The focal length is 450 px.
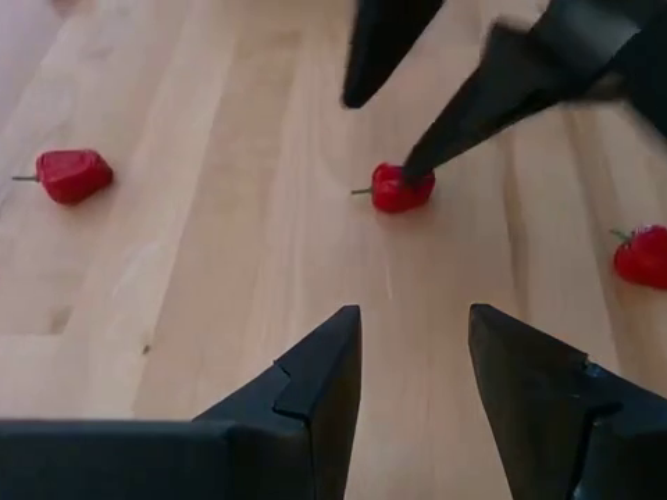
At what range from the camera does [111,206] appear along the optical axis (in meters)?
0.28

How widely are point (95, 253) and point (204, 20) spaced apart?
213mm

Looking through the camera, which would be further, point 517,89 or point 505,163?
point 505,163

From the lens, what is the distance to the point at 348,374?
86 mm

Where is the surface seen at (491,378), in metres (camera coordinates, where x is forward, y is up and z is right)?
(0.088, -0.026, 0.032)

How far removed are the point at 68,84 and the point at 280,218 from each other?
198 millimetres

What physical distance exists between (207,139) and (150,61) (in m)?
0.10

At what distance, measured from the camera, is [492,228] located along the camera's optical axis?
0.827ft

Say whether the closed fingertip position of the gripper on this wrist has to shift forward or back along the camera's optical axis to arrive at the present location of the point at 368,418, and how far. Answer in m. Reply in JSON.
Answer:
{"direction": "forward", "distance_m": 0.097}

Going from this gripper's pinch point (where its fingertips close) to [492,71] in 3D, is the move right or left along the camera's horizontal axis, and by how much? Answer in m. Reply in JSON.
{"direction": "right", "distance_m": 0.028}

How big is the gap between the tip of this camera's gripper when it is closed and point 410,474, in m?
0.12

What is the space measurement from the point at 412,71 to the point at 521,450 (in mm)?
298

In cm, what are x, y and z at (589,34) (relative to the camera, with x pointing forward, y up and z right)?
(11.3, 5.7, 6.8)

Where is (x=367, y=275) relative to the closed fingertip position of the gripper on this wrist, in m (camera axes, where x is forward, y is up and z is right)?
(0.134, 0.006, -0.001)

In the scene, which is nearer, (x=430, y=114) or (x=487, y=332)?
(x=487, y=332)

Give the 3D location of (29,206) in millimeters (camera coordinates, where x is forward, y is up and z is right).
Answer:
(280, 26, -178)

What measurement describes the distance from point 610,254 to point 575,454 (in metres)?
0.22

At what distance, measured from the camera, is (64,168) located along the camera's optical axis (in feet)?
0.88

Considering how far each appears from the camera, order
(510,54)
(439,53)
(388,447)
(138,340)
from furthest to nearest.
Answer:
(439,53) > (138,340) > (388,447) > (510,54)

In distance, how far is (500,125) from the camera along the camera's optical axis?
154 millimetres

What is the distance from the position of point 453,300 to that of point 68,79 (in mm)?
309

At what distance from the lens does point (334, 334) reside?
87 mm

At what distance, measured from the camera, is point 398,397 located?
0.21 meters

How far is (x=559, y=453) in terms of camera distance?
62 mm

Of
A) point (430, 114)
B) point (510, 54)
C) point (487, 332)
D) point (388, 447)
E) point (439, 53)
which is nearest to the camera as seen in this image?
point (487, 332)

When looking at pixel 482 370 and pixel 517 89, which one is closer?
pixel 482 370

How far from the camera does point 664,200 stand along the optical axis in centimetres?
25.4
